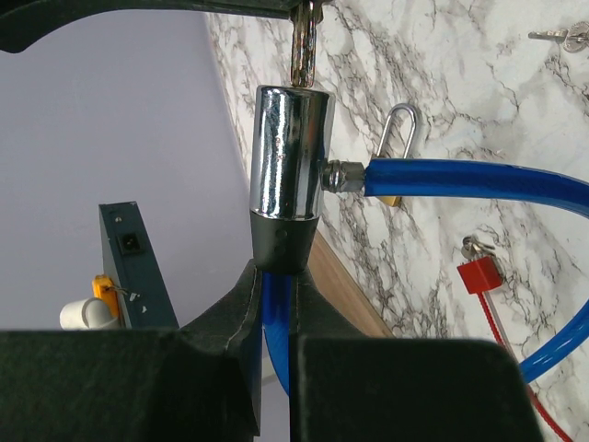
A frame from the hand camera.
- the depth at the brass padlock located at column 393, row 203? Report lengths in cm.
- 43.4 cm from the camera.
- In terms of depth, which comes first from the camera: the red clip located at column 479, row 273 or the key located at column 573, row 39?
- The key sits closer.
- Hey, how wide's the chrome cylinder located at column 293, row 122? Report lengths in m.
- Around 0.023 m, I'd say.
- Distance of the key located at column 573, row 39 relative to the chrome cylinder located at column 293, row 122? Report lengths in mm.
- About 288 mm.
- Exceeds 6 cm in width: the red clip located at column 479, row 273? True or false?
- false
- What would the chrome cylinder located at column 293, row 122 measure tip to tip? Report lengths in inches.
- Around 1.5 in, longest side.
